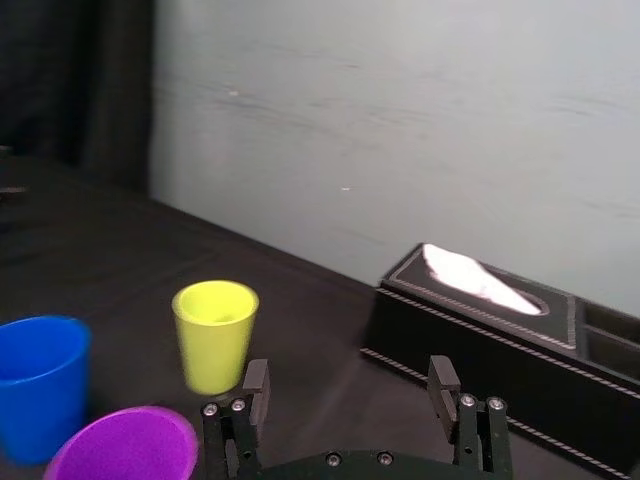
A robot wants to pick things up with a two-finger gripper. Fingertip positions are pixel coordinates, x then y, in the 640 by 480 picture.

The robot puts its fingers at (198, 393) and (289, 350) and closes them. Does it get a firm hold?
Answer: No

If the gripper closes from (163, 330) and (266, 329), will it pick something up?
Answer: Yes

